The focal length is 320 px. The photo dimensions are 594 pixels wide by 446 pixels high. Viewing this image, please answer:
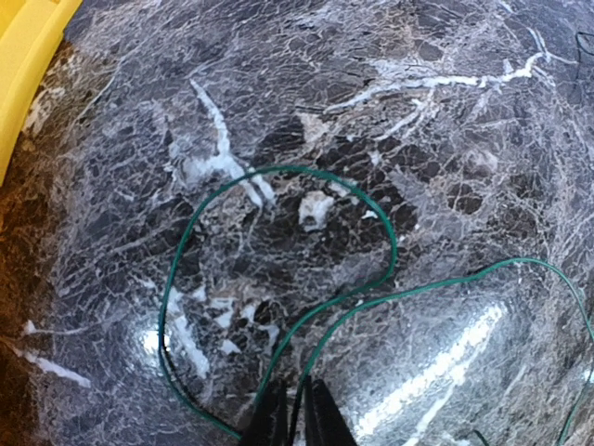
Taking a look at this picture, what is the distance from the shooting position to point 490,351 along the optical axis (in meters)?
0.12

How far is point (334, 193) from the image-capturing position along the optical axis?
12.7 centimetres

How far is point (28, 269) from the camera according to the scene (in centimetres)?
11.4

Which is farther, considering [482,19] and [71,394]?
[482,19]

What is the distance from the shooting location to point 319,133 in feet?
0.43

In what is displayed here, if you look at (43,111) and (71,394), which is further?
(43,111)

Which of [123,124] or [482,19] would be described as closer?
[123,124]

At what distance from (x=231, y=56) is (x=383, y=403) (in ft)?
0.56

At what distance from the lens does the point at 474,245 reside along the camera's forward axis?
0.412ft

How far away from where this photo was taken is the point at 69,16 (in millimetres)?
113

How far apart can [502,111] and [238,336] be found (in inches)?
6.84

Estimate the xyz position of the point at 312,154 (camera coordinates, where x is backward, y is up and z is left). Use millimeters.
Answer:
(-129, 29, -10)

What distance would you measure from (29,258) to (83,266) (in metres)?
0.04

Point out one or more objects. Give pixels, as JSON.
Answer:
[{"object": "green cable", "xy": [288, 167]}]

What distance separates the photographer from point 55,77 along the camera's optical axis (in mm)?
133

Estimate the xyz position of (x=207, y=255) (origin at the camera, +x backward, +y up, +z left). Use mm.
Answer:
(-120, -12, 32)

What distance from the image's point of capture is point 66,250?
0.12m

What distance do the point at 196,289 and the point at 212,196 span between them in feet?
0.12
